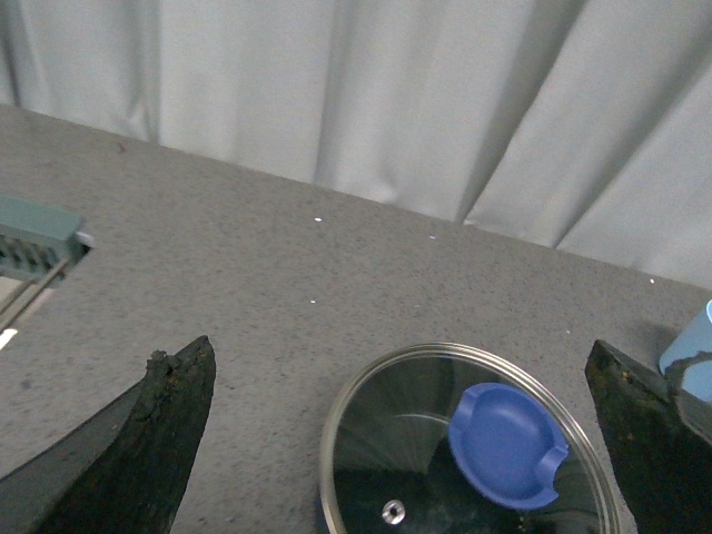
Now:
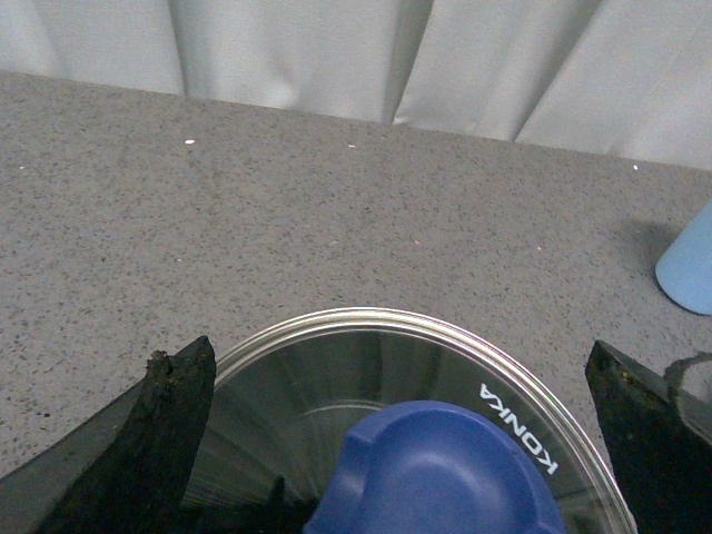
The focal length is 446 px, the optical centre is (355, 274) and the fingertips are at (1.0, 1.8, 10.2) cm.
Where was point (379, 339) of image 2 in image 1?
[453, 366]
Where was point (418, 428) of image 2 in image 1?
[496, 397]
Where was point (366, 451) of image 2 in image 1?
[473, 401]
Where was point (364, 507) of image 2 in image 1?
[471, 427]
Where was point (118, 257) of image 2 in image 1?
[272, 294]
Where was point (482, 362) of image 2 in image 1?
[524, 387]
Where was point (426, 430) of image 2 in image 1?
[500, 398]
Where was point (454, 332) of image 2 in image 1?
[504, 364]
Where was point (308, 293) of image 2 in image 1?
[399, 338]
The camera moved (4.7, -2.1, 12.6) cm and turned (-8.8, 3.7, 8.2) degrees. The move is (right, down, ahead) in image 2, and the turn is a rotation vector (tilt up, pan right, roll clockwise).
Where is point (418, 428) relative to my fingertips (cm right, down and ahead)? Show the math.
Same point in image 1: (496, 397)
Lens distortion: small
Corrected for the turn = (496, 397) rotated by (8.8, -3.7, -8.2) degrees = (472, 306)
Parallax in y = 306 - 428 = -122 px
Pixels from centre = 306 - 274 = 32 px
Depth = (focal length · move down - pixels from centre · move ahead) / parallax = (446 · (-2.1) - 32 · 12.6) / (-122) = (-936.6 - 403.2) / (-122) = -1339.8 / (-122) = 11.0 cm
Right of the camera = (x - centre x) · depth / focal length = (418 - 355) · 11.0 / 446 = 1.6 cm
Down from the camera = (y - centre y) · depth / focal length = (428 - 274) · 11.0 / 446 = 3.8 cm
Offset = (right, down, depth) - fingertips = (1.6, 3.8, 11.0) - (1.0, 1.8, 10.2) = (0.6, 2.0, 0.8) cm
If I closed now, would that point be between the fingertips? no
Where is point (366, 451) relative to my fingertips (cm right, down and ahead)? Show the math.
Same point in image 1: (473, 401)
Lens distortion: small
Corrected for the turn = (473, 401) rotated by (8.8, -3.7, -8.2) degrees = (451, 313)
Parallax in y = 313 - 451 = -138 px
Pixels from centre = 313 - 274 = 39 px
Depth = (focal length · move down - pixels from centre · move ahead) / parallax = (446 · (-2.1) - 39 · 12.6) / (-138) = (-936.6 - 491.4) / (-138) = -1428 / (-138) = 10.3 cm
Right of the camera = (x - centre x) · depth / focal length = (366 - 355) · 10.3 / 446 = 0.3 cm
Down from the camera = (y - centre y) · depth / focal length = (451 - 274) · 10.3 / 446 = 4.1 cm
Offset = (right, down, depth) - fingertips = (0.3, 4.1, 10.3) - (1.0, 1.8, 10.2) = (-0.7, 2.3, 0.1) cm
If I closed now, would that point be between the fingertips? no
